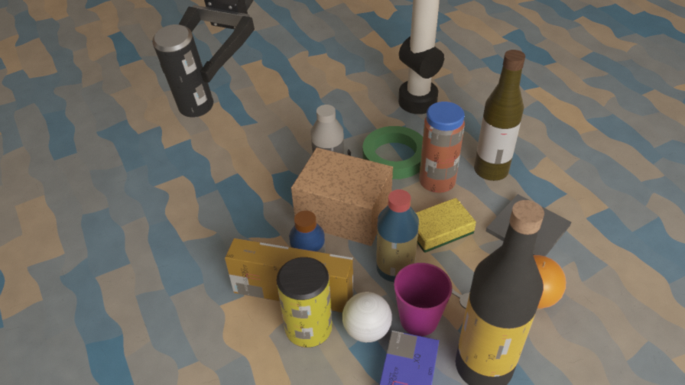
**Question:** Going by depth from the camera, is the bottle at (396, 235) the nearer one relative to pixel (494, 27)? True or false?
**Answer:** true

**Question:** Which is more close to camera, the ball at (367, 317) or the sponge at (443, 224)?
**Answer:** the ball

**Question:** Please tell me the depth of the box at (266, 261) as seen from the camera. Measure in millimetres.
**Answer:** 834 mm

